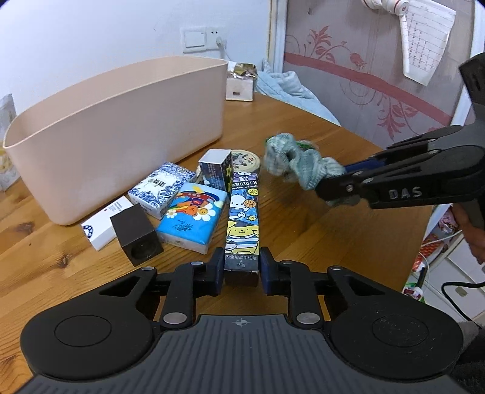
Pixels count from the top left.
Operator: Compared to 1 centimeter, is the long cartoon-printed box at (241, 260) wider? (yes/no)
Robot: Yes
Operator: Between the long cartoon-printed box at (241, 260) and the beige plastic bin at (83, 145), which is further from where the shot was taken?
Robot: The beige plastic bin
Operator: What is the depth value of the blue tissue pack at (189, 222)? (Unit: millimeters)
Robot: Approximately 189 millimeters
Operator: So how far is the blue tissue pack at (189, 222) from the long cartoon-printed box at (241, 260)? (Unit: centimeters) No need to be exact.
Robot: Approximately 7 centimeters
